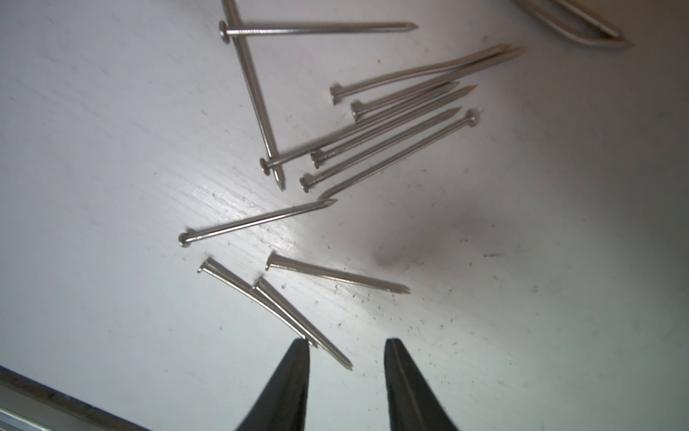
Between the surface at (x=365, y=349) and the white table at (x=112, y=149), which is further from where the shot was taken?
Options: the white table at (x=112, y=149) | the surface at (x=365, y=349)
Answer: the surface at (x=365, y=349)
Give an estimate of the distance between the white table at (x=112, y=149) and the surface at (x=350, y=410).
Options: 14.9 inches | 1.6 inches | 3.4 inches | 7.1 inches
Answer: 7.1 inches
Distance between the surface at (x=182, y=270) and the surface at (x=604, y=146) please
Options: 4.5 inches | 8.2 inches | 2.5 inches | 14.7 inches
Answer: 8.2 inches
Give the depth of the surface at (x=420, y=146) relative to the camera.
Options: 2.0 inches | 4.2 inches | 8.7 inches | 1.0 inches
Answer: 4.2 inches
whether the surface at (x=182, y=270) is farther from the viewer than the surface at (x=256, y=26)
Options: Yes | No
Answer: Yes
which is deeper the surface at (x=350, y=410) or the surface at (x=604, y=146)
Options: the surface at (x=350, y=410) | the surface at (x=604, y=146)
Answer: the surface at (x=350, y=410)
